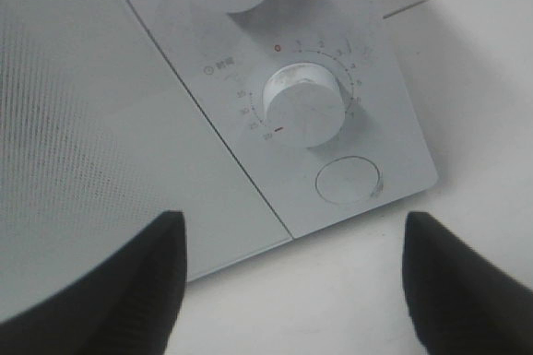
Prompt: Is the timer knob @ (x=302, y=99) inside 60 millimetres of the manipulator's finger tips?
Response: no

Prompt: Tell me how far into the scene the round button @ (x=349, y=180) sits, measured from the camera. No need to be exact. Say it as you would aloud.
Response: two hundred fifty-six millimetres

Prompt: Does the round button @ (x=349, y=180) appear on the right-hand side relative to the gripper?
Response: yes

